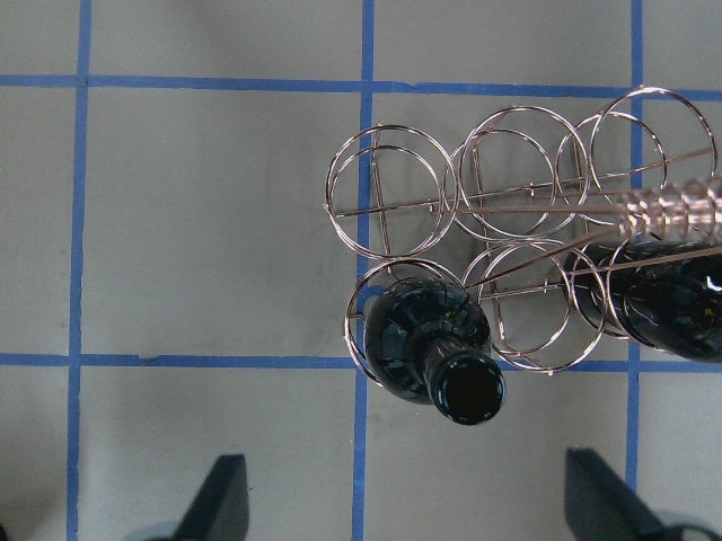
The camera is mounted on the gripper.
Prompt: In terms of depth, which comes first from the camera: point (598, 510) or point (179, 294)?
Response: point (598, 510)

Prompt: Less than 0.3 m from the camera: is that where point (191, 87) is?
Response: nope

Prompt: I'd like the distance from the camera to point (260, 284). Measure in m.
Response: 0.447

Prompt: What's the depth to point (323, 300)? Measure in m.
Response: 0.448

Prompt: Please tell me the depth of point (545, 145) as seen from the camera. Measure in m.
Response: 0.451

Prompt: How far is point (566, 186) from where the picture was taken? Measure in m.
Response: 0.452

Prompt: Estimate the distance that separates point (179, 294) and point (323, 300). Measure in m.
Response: 0.122

